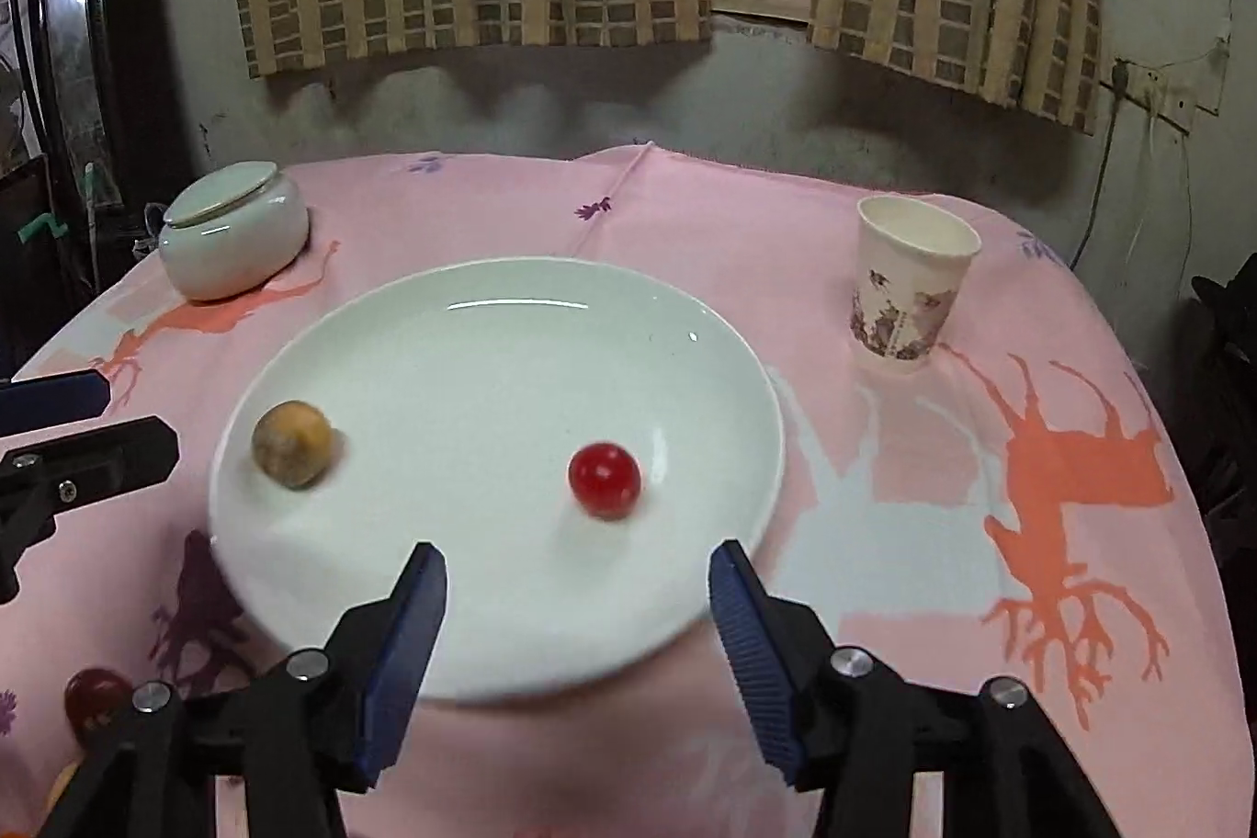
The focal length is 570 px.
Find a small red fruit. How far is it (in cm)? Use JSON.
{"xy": [600, 471], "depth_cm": 21.3}
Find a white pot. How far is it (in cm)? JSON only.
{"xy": [238, 223], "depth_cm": 36.1}
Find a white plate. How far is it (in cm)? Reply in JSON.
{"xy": [462, 385], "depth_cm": 29.1}
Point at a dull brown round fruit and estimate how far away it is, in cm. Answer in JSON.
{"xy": [289, 438], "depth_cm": 22.8}
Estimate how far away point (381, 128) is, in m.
0.995
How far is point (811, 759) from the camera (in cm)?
6.1
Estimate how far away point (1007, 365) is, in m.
0.276
